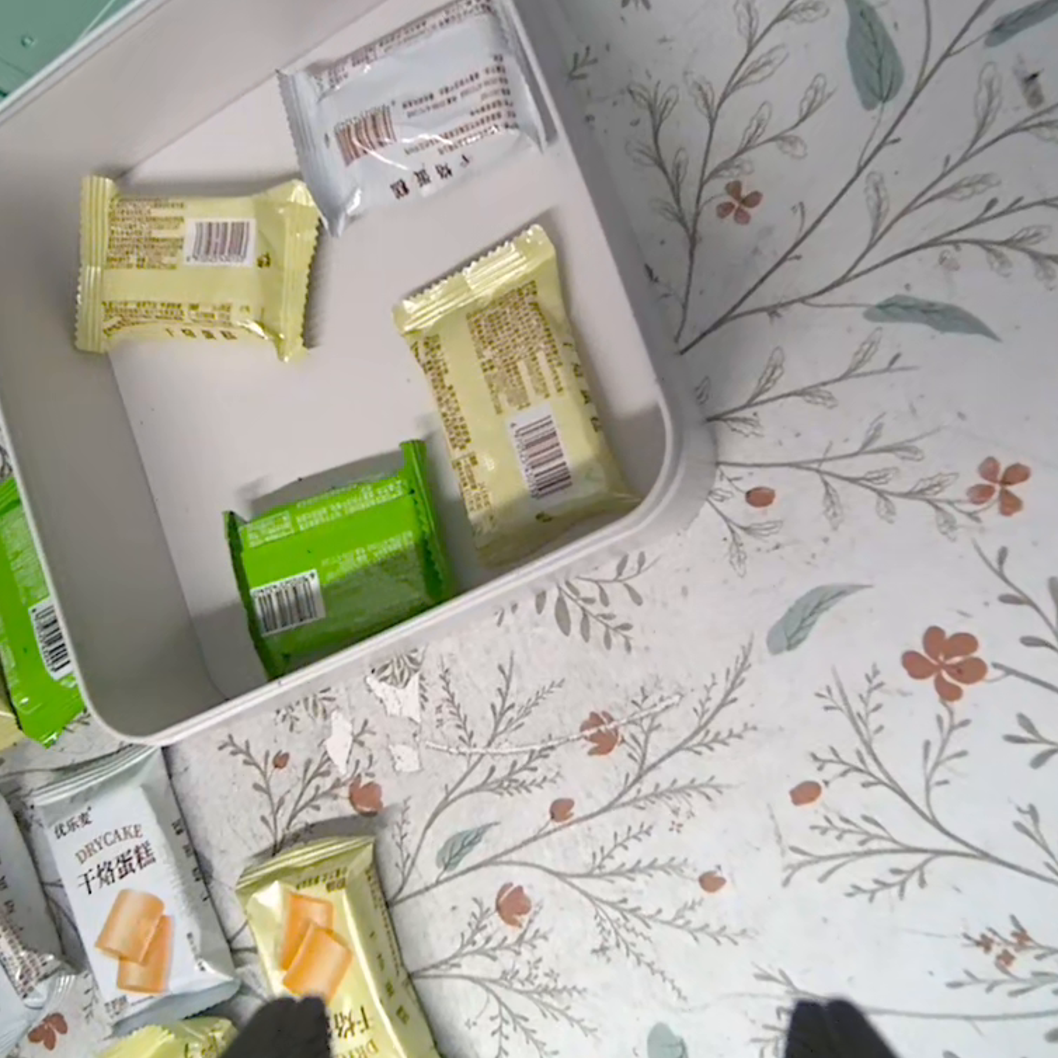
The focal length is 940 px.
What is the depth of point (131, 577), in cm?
30.8
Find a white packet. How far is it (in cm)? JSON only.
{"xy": [424, 103], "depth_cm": 28.6}
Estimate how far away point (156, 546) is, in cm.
32.4
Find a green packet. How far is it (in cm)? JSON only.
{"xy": [340, 559], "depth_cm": 29.0}
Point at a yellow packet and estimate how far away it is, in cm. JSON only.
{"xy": [190, 267], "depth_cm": 30.8}
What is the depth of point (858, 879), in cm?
26.1
